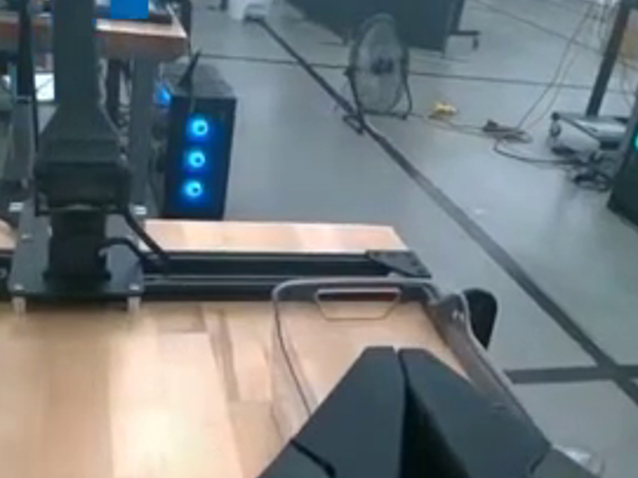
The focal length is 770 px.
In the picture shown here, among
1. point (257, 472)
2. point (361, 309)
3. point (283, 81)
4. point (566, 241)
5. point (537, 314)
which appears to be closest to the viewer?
point (257, 472)

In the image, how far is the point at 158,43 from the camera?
1852mm

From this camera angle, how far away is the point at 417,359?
0.100m

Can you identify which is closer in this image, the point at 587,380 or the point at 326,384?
the point at 326,384

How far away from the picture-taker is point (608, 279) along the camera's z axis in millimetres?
3136

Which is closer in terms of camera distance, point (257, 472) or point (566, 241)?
point (257, 472)

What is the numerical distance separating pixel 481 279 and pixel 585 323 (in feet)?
1.371

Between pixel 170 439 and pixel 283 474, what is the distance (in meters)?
0.552

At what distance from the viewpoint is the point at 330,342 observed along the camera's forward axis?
75.1 cm

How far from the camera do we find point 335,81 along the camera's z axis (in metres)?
5.123

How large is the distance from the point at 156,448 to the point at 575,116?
4.629 meters

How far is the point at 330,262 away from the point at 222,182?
2.062 m

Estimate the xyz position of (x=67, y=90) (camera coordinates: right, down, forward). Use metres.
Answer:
(-0.231, -0.135, 0.699)

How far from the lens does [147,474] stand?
21.74 inches

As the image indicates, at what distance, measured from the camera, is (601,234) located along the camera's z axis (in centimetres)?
357.6

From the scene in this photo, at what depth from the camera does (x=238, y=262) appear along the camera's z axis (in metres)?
0.839

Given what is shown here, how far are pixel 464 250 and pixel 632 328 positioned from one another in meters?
0.725

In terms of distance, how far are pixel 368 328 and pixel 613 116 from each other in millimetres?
4659

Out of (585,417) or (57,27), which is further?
(585,417)

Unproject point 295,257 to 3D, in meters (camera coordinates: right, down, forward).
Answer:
(-0.027, 0.022, 0.877)

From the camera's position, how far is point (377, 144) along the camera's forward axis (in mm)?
4227

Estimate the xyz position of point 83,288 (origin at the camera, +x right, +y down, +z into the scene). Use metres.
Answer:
(-0.229, 0.048, 0.734)

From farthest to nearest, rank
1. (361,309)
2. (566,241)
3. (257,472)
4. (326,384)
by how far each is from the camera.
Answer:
(566,241)
(361,309)
(326,384)
(257,472)
